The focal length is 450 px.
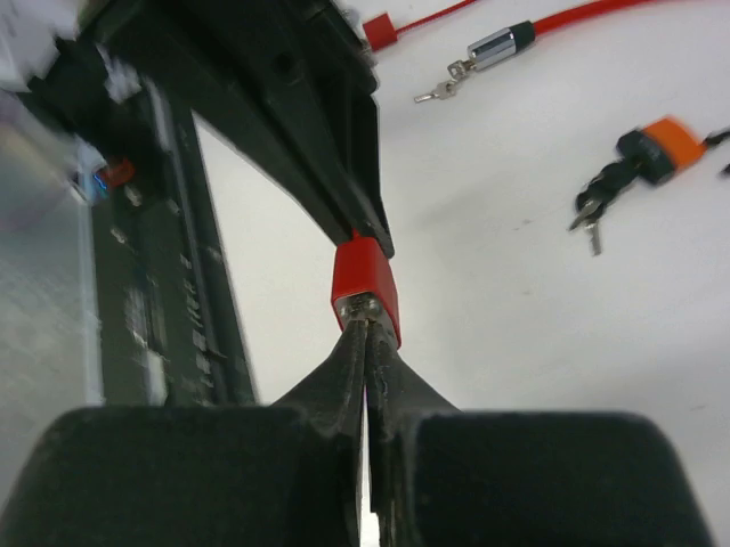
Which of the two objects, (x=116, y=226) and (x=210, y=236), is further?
(x=116, y=226)

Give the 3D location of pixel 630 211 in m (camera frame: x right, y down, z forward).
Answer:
(0.199, -0.051, 0.338)

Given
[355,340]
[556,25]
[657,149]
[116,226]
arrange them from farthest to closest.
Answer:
[116,226] > [556,25] > [657,149] > [355,340]

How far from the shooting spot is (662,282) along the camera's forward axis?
313 millimetres

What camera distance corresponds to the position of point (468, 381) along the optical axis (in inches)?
13.04

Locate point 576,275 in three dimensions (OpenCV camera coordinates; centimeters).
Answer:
(15.6, -0.3, 33.4)

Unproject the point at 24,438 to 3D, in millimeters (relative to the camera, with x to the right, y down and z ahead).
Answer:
(-351, 163, 450)

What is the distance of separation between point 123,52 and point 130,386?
0.37m

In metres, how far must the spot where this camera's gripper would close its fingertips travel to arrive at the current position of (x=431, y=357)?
0.21

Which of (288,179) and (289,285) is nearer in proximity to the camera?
(288,179)

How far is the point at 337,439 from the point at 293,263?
0.39 metres

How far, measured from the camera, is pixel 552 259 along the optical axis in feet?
1.13

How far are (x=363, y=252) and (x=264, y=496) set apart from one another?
0.450 ft

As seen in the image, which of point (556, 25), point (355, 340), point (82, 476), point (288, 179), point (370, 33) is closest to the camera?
point (82, 476)

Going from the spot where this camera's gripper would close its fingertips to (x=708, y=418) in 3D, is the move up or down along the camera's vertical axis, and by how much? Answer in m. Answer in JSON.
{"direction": "down", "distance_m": 0.069}

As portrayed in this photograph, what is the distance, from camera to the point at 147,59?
0.464 feet

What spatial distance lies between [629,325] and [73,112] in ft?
1.78

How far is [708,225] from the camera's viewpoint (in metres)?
0.32

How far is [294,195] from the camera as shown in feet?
0.56

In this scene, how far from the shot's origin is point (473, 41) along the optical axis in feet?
1.48

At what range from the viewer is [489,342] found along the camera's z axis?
337 mm

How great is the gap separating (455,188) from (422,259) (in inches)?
2.84

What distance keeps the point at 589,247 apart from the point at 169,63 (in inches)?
12.07

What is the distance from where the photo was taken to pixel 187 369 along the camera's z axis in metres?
0.42

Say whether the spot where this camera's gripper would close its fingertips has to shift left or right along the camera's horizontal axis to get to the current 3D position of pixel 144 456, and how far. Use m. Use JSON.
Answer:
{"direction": "left", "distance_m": 0.016}

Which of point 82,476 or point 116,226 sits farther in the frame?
point 116,226

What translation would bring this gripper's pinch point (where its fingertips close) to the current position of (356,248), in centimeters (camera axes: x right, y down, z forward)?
(-0.4, -3.0, 1.9)
